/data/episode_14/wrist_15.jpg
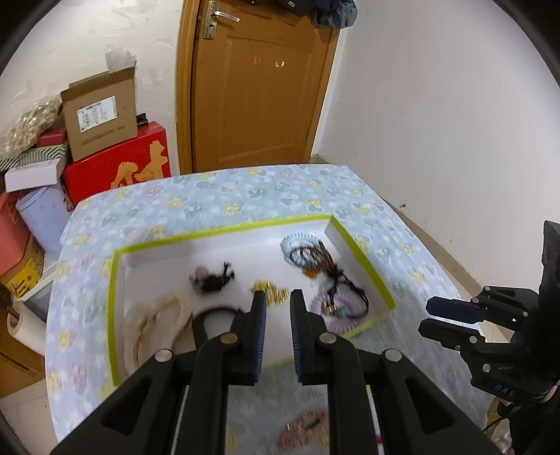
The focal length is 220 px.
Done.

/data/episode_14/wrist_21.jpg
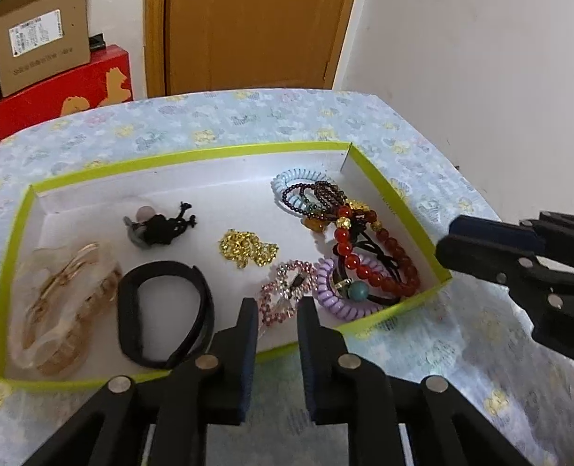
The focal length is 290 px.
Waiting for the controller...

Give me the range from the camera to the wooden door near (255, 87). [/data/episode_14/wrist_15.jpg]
In camera coordinates, the wooden door near (255, 87) has a depth of 82.0 centimetres.

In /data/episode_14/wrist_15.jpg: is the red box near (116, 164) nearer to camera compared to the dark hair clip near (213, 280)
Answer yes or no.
No

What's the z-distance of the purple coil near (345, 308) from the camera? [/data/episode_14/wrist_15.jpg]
The distance from the camera to the purple coil near (345, 308) comes out to 20.9 centimetres.

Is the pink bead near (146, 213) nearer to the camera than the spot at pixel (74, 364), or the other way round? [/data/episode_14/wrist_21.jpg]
For the spot at pixel (74, 364) versus the pink bead near (146, 213), closer to the camera is the spot at pixel (74, 364).

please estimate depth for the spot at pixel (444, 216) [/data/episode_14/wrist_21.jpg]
The z-distance from the camera to the spot at pixel (444, 216) is 25.9 centimetres.

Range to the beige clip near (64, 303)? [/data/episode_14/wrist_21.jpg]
The distance from the camera to the beige clip near (64, 303) is 11.0 centimetres.

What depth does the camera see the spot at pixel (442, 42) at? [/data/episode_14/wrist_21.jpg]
Looking through the camera, the spot at pixel (442, 42) is about 87.0 centimetres away.

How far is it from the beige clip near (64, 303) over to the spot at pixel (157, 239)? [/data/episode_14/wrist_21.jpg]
The distance from the beige clip near (64, 303) to the spot at pixel (157, 239) is 7.6 centimetres.

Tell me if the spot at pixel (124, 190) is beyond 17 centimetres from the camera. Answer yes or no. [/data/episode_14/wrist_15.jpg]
Yes

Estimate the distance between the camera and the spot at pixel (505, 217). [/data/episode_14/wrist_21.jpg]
The scene depth at the spot at pixel (505, 217) is 99.4 centimetres.

